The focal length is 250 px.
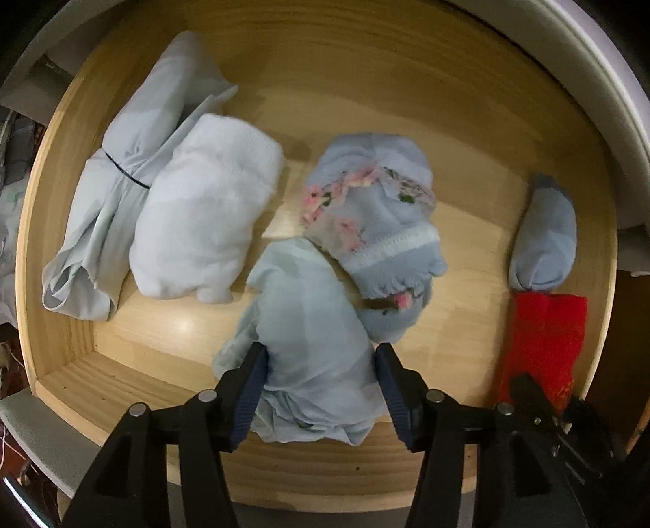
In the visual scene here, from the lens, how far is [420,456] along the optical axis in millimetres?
147

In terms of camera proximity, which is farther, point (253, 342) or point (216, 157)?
point (253, 342)

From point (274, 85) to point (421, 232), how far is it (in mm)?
128

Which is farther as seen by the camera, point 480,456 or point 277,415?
point 277,415

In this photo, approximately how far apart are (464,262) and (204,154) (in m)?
0.156

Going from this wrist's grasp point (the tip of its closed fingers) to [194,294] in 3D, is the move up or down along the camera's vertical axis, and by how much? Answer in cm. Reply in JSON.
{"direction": "up", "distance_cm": 2.7}

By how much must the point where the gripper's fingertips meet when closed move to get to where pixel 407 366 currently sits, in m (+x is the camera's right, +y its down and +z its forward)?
(0.055, 0.021, 0.015)

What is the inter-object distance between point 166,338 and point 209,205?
0.298 feet

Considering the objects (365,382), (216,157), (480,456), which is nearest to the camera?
(480,456)

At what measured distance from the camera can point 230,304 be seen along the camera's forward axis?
0.130 m

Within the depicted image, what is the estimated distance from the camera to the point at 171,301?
127mm

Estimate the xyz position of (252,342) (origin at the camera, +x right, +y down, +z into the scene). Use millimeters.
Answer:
(-33, 30, 117)

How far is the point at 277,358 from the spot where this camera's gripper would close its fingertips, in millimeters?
32

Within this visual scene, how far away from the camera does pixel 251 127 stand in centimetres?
8.7

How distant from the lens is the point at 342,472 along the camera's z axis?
137 millimetres

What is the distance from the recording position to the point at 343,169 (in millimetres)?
104

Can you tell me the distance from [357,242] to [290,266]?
0.033 meters

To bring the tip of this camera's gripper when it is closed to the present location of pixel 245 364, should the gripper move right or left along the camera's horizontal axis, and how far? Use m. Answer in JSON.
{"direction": "left", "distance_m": 0.029}

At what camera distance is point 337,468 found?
13.7cm

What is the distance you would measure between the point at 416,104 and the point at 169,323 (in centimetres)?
21.2

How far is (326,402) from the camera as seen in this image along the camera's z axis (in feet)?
0.332

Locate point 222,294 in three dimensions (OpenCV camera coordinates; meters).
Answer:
(-0.050, 0.007, 0.118)

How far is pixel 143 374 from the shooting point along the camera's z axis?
0.128 metres

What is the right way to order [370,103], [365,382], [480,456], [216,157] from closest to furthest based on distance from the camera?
[480,456] < [216,157] < [365,382] < [370,103]

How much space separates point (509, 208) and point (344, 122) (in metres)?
0.134

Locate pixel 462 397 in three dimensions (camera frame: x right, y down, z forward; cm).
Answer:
(10.8, 8.9, 15.2)

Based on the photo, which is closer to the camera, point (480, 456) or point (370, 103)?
point (480, 456)
